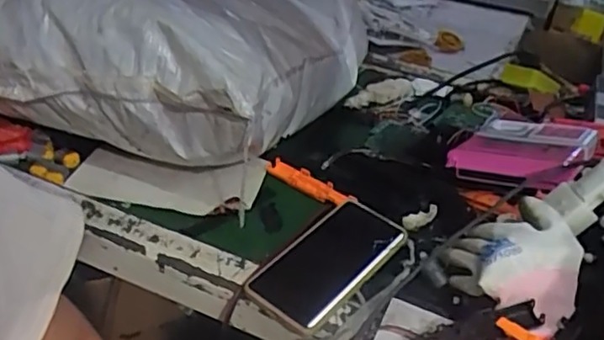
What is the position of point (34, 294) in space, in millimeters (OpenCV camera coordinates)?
(-132, 62, 310)

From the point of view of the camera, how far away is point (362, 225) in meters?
0.639

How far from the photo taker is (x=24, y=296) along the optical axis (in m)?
0.305

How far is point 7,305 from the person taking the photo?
0.974 ft

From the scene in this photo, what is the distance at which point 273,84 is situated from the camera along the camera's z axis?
64.7 centimetres

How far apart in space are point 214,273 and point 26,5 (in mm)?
325

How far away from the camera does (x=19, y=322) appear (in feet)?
1.000

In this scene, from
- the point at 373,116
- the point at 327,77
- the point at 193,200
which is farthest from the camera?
the point at 373,116

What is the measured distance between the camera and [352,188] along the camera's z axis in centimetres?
70.4

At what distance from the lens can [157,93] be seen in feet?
1.916

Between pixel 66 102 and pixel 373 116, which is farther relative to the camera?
pixel 373 116

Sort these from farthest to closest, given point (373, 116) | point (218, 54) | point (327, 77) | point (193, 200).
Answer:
point (373, 116), point (327, 77), point (193, 200), point (218, 54)

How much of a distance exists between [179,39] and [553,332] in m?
0.402

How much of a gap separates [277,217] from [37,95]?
272mm

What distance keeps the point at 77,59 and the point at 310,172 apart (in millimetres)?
279

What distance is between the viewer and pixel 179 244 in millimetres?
604

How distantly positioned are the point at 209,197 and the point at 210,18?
0.188 m

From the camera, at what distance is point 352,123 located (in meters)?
0.857

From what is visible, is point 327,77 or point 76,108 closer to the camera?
point 76,108

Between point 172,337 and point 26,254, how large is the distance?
0.805 metres

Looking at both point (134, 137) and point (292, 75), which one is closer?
point (134, 137)

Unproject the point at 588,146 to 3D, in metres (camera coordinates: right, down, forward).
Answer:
(0.305, -0.025, 0.667)

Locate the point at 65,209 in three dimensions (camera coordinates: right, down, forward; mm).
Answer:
(-120, 20, 316)
